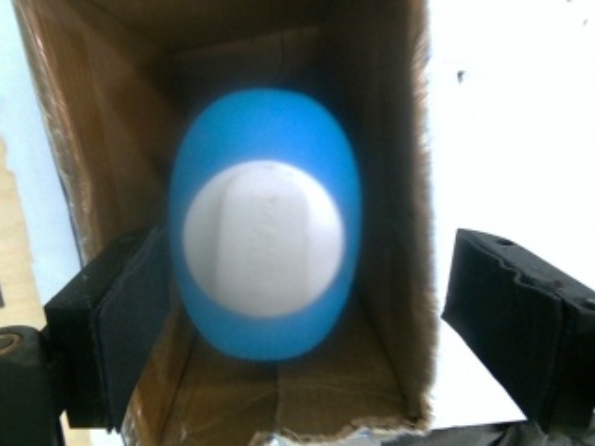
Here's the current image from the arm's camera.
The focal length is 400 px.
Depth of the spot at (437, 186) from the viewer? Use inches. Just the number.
10.9
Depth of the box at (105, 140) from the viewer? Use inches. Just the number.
4.8
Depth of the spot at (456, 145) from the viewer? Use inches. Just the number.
10.7
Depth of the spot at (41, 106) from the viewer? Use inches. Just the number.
3.8
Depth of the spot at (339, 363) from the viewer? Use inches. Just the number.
5.9
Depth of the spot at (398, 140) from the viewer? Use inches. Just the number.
4.5
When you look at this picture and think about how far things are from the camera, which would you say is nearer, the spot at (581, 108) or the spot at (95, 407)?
spot at (95, 407)
